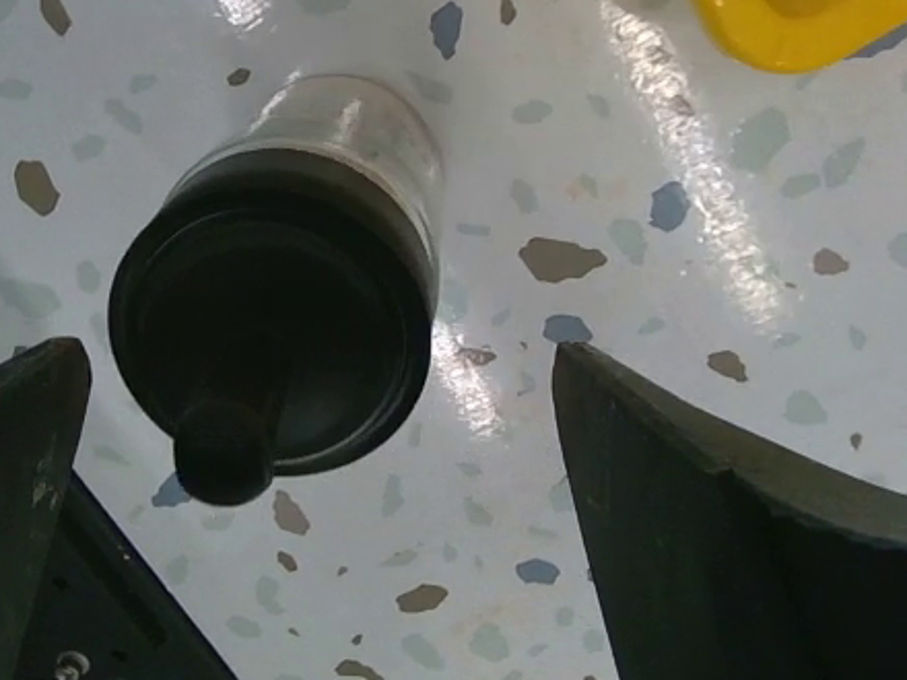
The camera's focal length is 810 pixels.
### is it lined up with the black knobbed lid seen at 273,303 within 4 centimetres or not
Yes.

